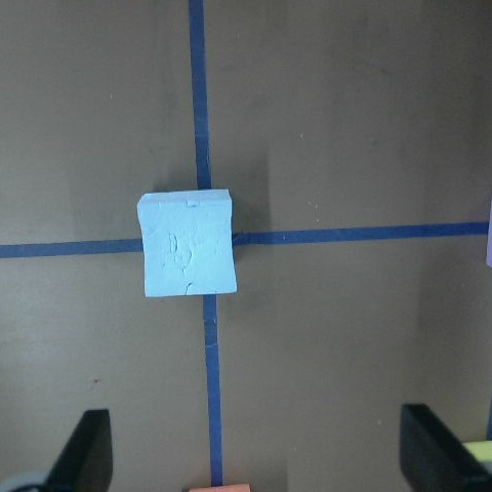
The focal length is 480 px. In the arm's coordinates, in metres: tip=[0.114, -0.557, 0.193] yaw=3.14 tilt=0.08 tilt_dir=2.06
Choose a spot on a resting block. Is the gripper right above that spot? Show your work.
Resting block: pixel (185, 224)
Going straight down, the gripper lands at: (227, 296)
Error right in the picture: about -0.026 m
Error up in the picture: about 0.047 m
Picture right, in the arm's axes = (cos(yaw), sin(yaw)) = (cos(3.14), sin(3.14)) = (-1.000, 0.002)
Picture up, in the arm's axes = (-sin(yaw), cos(yaw)) = (-0.002, -1.000)
Move = error right * picture right + error up * picture up = -0.026 * (-1.000, 0.002) + 0.047 * (-0.002, -1.000) = (0.026, -0.047) m
Target = tip + move = (0.114, -0.557) + (0.026, -0.047) = (0.140, -0.604) m
Distance to move = sqrt(0.026^2 + (-0.047)^2) = 0.054 m
Lined up (within 0.02 m)? 0.054 >= 0.02, so no
